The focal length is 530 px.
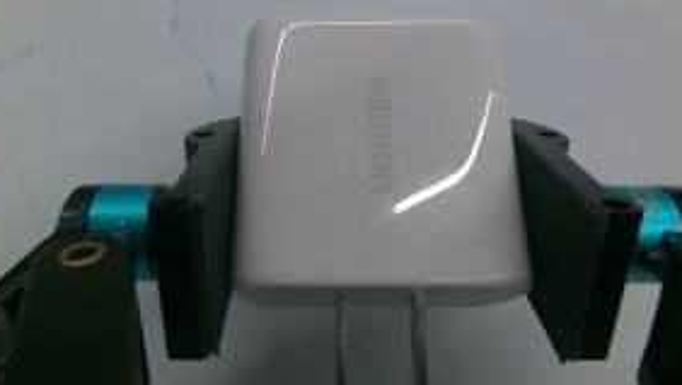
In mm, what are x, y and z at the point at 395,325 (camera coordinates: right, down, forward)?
(12, 30, 120)

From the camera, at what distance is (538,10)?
0.497 ft

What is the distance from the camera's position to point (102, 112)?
0.14m

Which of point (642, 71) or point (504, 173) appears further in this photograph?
point (642, 71)

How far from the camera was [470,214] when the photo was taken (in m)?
0.09

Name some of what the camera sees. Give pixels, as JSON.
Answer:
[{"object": "white wall charger", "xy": [373, 168]}]

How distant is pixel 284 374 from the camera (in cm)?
11.7

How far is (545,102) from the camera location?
141 mm

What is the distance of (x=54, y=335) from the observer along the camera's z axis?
5.5cm

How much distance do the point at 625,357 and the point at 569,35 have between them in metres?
0.09

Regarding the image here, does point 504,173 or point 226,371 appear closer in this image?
point 504,173

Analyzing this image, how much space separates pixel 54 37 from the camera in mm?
148

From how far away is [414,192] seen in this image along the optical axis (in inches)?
3.42

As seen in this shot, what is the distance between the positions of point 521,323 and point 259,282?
6.7 cm

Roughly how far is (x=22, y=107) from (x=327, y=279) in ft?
0.36

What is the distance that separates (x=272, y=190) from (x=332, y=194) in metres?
0.01

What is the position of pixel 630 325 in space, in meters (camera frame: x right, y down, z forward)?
(0.058, 0.027, 0.109)

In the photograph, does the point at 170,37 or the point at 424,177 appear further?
the point at 170,37
